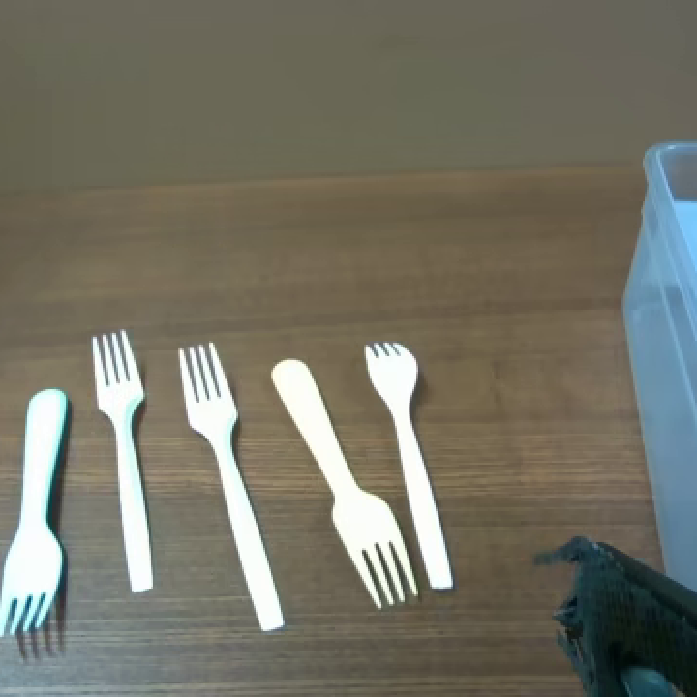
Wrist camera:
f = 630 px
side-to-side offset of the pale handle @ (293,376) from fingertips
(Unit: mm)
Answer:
About 11 millimetres right.
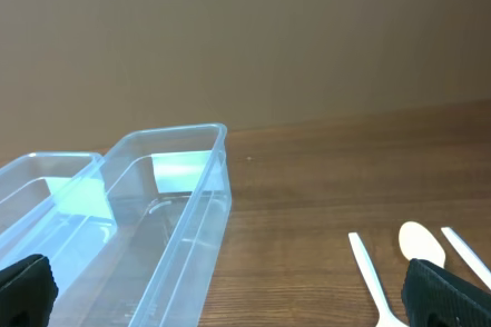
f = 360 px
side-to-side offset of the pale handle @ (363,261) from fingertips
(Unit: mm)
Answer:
About 121 millimetres right.
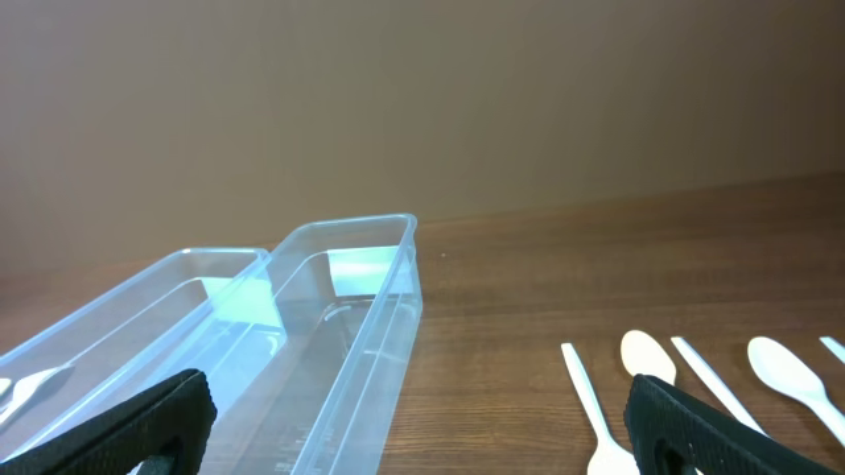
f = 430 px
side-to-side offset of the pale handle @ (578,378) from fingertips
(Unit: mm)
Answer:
About 121 millimetres right.
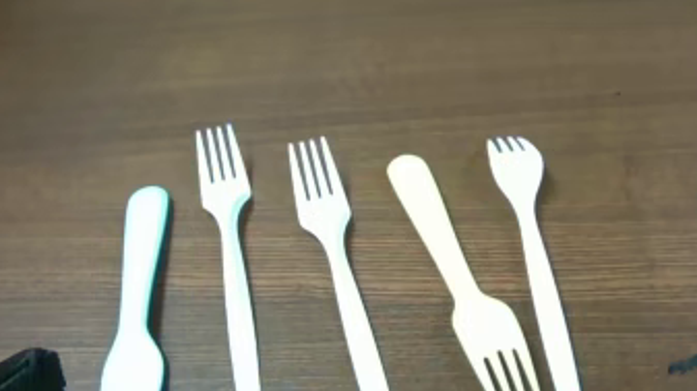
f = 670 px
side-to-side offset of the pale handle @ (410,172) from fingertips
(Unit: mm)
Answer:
About 11 millimetres right.
